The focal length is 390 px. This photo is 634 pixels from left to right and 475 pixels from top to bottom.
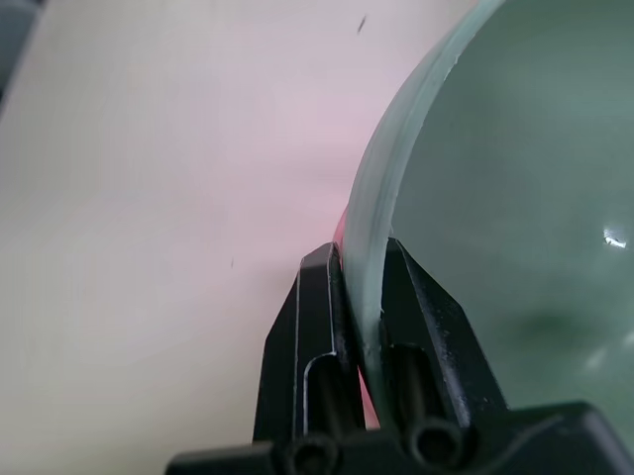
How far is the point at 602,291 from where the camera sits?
5.40 inches

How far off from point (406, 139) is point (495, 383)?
4.1cm

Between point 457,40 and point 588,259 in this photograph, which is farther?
point 588,259

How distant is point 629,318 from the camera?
0.446 feet

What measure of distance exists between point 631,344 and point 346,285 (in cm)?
12.3

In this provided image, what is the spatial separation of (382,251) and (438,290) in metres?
0.01

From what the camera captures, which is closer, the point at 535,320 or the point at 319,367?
the point at 319,367

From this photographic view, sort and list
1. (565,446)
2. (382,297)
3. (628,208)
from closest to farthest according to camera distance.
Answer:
(565,446) → (382,297) → (628,208)

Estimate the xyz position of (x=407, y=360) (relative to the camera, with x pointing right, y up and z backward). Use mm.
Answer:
(15, -20, -62)

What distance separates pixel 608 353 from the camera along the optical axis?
0.14 metres

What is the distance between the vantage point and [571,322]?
0.14 meters

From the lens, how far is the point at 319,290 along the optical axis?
0.07 m

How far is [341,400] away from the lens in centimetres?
6.1

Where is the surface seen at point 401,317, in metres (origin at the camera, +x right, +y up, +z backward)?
(0.015, -0.013, -0.066)

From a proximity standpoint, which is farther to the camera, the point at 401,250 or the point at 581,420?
the point at 401,250

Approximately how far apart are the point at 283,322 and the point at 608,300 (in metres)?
0.13

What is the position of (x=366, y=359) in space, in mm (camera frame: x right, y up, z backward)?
(9, -21, -68)

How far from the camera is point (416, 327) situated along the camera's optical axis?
6.4cm

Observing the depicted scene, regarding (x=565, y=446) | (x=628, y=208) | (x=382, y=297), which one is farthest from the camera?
(x=628, y=208)

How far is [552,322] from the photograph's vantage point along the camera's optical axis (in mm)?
136

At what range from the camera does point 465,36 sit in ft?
0.21

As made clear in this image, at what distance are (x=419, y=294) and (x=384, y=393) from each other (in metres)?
0.02
